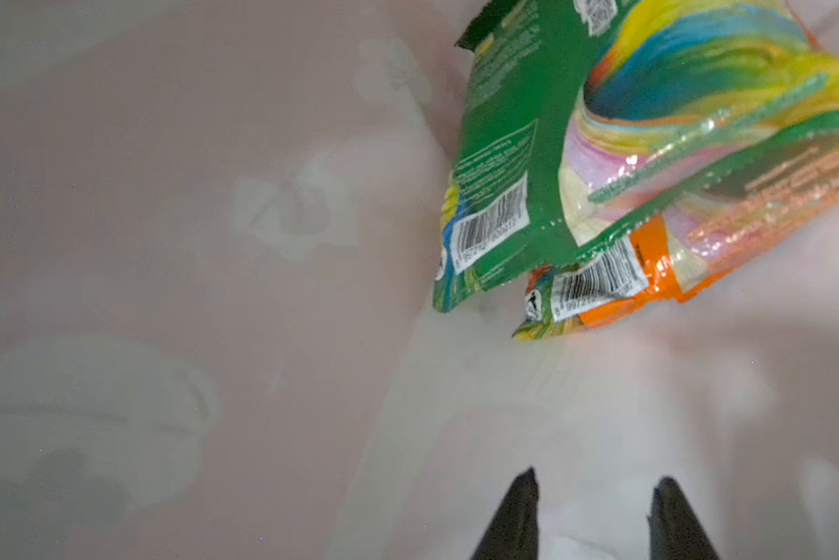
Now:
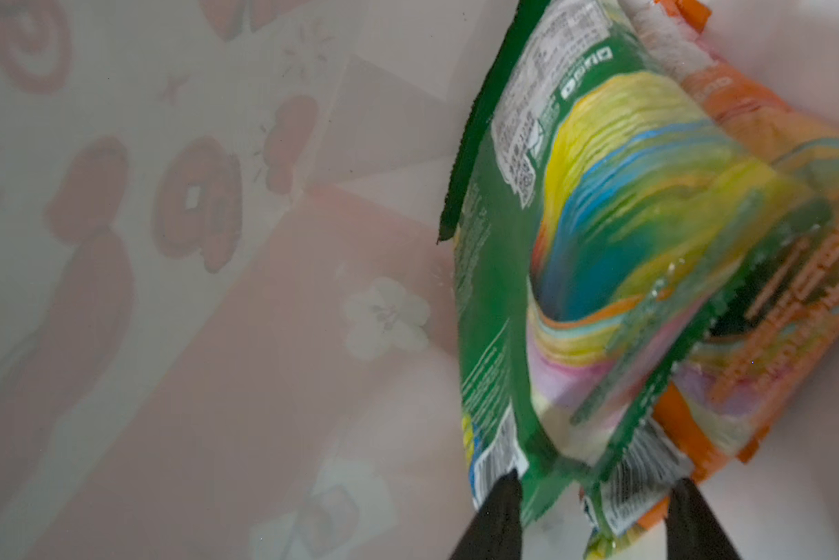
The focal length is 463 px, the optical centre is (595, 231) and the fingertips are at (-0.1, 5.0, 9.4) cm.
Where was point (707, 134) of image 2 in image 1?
[794, 30]
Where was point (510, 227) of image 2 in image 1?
[567, 47]
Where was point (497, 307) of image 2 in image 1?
[528, 106]
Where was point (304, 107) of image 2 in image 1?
out of view
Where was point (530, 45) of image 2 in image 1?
out of view
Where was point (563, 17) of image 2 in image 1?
out of view
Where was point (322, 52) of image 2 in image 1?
out of view
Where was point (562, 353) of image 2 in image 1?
[606, 141]
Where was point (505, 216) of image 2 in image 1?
[563, 37]
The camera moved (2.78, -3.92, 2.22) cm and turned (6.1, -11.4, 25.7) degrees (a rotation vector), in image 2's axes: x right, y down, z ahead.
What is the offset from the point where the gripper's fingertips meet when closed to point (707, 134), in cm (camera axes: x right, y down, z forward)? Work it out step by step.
Match in image 1: (794, 30)
Lens distortion: small
With the camera's turn undone = (794, 30) rotated by (-6.1, 11.4, -25.7) degrees = (792, -18)
Disparity in y = -18 − 134 = -152 px
Pixels from centre = -18 − 231 = -249 px
Depth = (focal length × move down − pixels from centre × move ahead) / disparity = (463 × (-3.92) − (-249) × 2.22) / (-152) = (-1814.96 − (-552.78)) / (-152) = -1262.18 / (-152) = 8.3 cm
Right of the camera = (x − centre x) × depth / focal length = (707 − 595) × 8.3 / 463 = 2.0 cm
Down from the camera = (y − centre y) × depth / focal length = (134 − 231) × 8.3 / 463 = -1.7 cm
From the fingertips = (right, down, depth) − fingertips = (2.0, -1.7, 8.3) − (-0.1, 5.0, 9.4) = (2.1, -6.7, -1.1) cm
Between the fingers? no
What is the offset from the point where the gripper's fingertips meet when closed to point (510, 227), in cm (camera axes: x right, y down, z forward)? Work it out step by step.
Match in image 1: (567, 47)
Lens distortion: small, but non-square pixels can throw off triangulation
Depth by eye ≈ 14.9 cm
Right of the camera = (x − centre x) × depth / focal length = (510 − 595) × 14.9 / 463 = -2.7 cm
Down from the camera = (y − centre y) × depth / focal length = (227 − 231) × 14.9 / 463 = -0.1 cm
From the fingertips = (right, down, depth) − fingertips = (-2.7, -0.1, 14.9) − (-0.1, 5.0, 9.4) = (-2.6, -5.1, 5.5) cm
Between the fingers? no
